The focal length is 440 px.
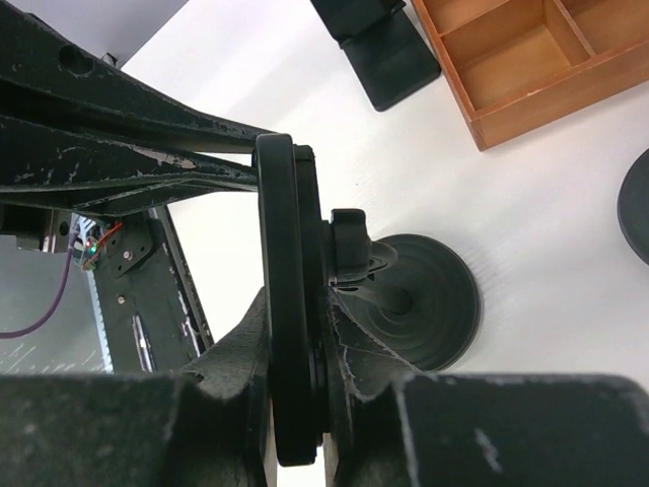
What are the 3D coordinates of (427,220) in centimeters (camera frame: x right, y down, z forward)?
(8.6, -1.9, 37.2)

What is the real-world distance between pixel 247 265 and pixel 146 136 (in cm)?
31.0

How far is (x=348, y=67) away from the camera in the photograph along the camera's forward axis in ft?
1.518

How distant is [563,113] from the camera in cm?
34.4

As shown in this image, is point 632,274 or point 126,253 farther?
point 126,253

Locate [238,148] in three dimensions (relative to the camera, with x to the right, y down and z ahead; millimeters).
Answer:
(-31, -34, 157)

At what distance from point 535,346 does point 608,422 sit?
0.308 meters

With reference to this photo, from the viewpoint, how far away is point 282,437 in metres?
0.082

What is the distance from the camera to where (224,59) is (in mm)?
561

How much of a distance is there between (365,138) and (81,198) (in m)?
0.311

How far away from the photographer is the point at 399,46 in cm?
43.3

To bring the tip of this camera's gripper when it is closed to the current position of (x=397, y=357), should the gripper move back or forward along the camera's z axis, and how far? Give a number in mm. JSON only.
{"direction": "back", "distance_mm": 62}

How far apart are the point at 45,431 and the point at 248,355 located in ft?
0.181

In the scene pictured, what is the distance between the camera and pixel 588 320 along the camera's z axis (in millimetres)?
300

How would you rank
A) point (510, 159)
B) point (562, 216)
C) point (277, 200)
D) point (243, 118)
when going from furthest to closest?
point (243, 118) > point (510, 159) > point (562, 216) > point (277, 200)

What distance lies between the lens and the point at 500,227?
13.55 inches

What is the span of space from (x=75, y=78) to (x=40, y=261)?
1.972 feet

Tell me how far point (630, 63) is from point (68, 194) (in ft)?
1.162

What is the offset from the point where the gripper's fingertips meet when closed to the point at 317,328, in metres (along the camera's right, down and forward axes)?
(0.006, 0.003, -0.045)

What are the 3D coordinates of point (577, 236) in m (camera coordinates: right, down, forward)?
(0.180, -0.005, 0.318)

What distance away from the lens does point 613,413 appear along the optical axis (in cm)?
3.3

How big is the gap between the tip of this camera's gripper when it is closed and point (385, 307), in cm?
21.3

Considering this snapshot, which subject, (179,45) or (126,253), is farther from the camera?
(179,45)

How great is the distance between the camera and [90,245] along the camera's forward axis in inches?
21.86

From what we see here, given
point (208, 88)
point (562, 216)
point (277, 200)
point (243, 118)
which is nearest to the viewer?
point (277, 200)

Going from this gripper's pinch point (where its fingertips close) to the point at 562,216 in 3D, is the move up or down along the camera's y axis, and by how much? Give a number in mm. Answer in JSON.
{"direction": "up", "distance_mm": 37}

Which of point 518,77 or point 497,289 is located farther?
point 518,77
